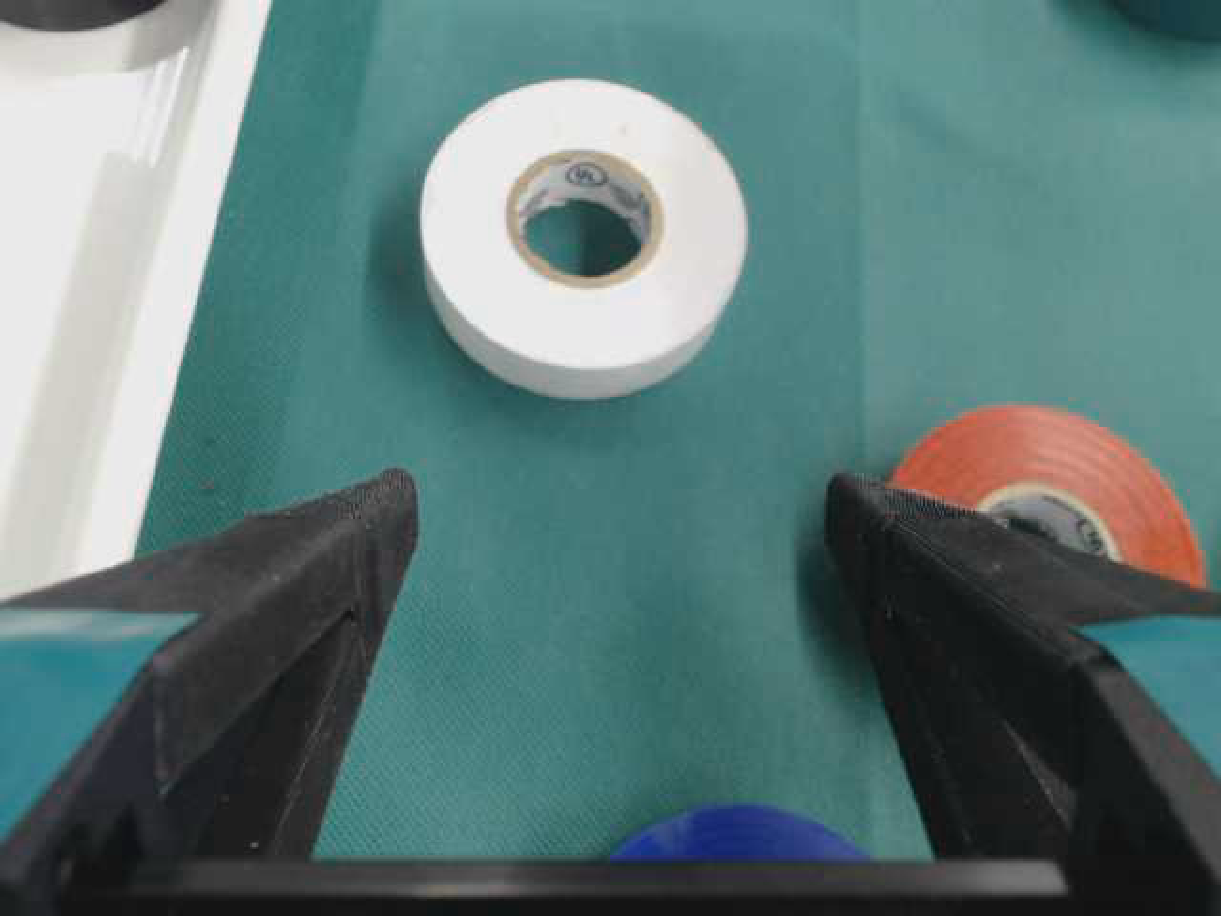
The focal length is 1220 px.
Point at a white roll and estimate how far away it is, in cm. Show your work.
Position in the image: (548, 144)
Edges: (422, 239), (746, 239)
Span in pixels = 746 - 422 = 324 px
Physical span: about 7.3 cm
Distance = focal length * physical span / span in pixels = 1220 * 7.3 / 324 = 27.5 cm
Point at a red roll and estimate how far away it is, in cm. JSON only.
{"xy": [1044, 468], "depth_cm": 26.9}
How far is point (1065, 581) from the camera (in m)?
0.11
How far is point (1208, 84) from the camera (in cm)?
33.3
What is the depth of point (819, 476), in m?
0.28
